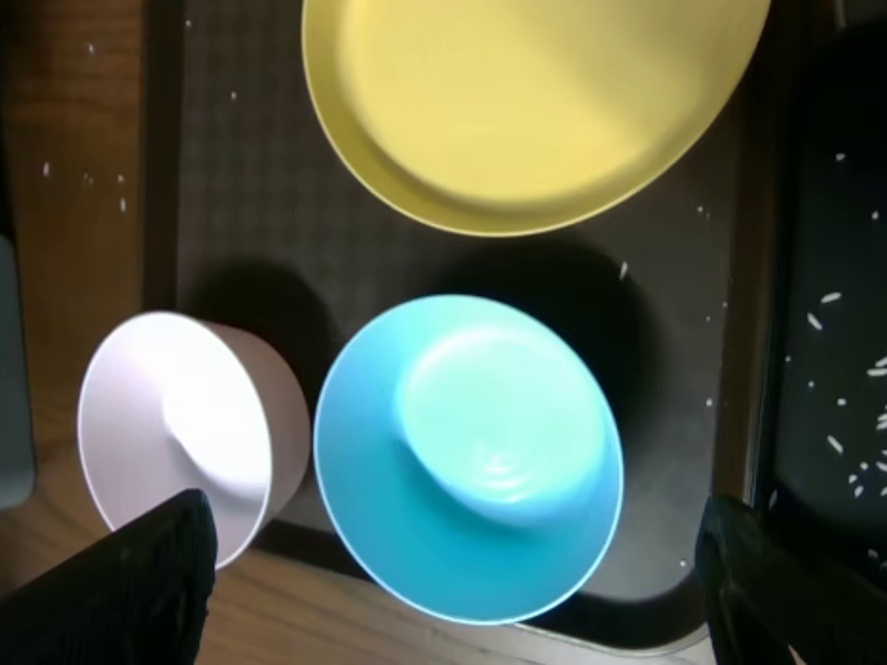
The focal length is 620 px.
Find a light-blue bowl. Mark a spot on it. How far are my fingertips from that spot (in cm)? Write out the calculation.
Where the fingertips would meet: pixel (447, 546), depth ≈ 9.5 cm
Light-blue bowl: pixel (468, 455), depth ≈ 26.9 cm
Ahead = object depth - fingertip depth = 26.9 - 9.5 = 17.4 cm
Right of the fingertips ≈ 0.9 cm
Down from the fingertips ≈ 2.4 cm
Total distance = √(ahead² + right² + down²) = √(17.4² + 0.9² + 2.4²) = 17.6 cm
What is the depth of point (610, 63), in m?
0.239
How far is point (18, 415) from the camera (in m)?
0.310
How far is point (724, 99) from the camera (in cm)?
21.3
